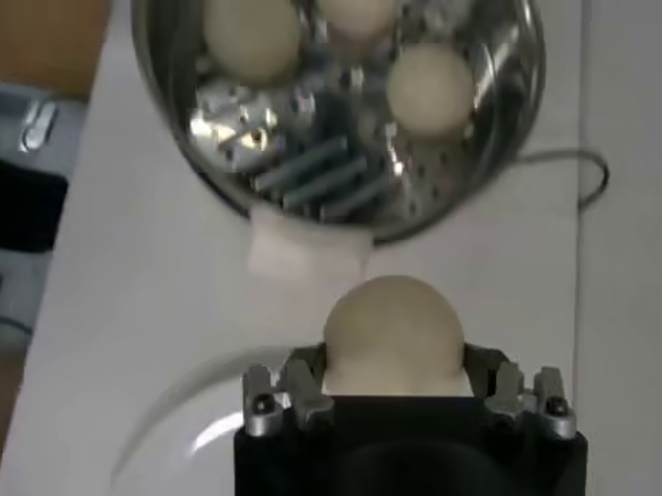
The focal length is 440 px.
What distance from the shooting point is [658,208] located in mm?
548

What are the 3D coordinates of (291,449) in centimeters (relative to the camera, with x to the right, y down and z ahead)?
(-1.2, 6.1, 13.6)

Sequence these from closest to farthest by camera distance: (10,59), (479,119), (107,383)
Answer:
(479,119)
(107,383)
(10,59)

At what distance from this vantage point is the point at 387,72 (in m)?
0.38

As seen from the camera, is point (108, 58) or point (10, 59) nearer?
point (108, 58)

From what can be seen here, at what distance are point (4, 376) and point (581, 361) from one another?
1313 mm

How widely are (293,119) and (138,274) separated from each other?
0.24 meters

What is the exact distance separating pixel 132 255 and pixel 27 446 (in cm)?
20.3

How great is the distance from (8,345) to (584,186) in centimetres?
111.1

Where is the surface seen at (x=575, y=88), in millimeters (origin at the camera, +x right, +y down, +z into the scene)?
(331, -217, 566)

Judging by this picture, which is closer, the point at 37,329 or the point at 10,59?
the point at 37,329

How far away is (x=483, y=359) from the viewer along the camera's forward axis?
0.669ft

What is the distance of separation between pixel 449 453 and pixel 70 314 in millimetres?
456

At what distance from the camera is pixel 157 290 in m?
0.48

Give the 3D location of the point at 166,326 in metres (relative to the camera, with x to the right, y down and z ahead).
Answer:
(-0.170, 0.082, 0.477)

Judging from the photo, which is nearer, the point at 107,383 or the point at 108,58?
the point at 107,383

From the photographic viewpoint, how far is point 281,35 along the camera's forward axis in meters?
0.35

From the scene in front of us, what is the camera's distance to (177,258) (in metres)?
0.49

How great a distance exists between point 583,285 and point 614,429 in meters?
0.17

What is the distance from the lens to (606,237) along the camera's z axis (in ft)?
1.75

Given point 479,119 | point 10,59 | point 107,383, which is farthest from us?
point 10,59

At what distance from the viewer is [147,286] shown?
19.02 inches

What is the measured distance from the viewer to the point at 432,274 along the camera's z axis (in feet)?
1.67
